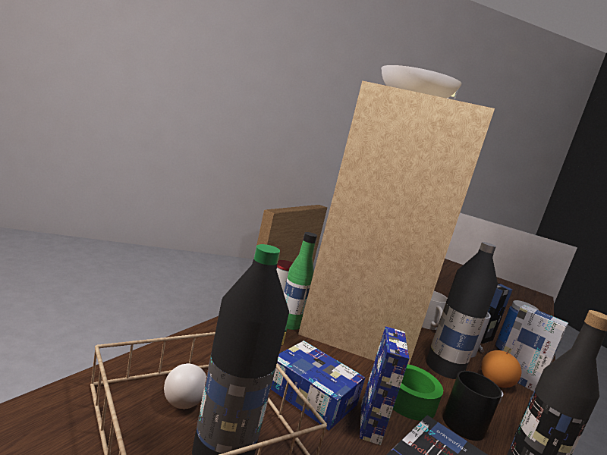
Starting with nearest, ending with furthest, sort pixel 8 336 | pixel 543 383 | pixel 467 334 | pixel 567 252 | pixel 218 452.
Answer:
pixel 218 452
pixel 543 383
pixel 467 334
pixel 567 252
pixel 8 336

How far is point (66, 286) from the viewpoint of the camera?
2.40 metres

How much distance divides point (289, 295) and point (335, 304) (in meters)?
0.11

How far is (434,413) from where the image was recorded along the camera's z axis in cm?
76.2

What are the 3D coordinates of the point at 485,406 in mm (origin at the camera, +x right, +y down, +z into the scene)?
(318, 312, 711)

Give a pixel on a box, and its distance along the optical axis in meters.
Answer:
(383, 385), 0.640 meters

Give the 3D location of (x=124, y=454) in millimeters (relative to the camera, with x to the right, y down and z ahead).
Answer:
(-199, 253, 453)

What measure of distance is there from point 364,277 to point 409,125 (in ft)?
1.08

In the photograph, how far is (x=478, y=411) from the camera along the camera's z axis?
71.5cm

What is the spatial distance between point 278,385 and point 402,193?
1.453ft

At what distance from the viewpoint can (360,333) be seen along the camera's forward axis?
911mm

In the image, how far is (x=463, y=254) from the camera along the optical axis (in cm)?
195.3

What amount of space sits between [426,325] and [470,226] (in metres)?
0.94

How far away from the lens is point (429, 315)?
1.14 meters

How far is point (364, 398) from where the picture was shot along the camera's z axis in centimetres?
73.2

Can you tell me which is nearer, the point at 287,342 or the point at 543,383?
the point at 543,383

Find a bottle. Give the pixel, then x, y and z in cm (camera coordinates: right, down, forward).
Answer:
[243,359], at (-7.3, 16.0, 49.4)

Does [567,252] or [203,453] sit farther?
[567,252]

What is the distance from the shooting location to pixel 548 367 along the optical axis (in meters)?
0.63
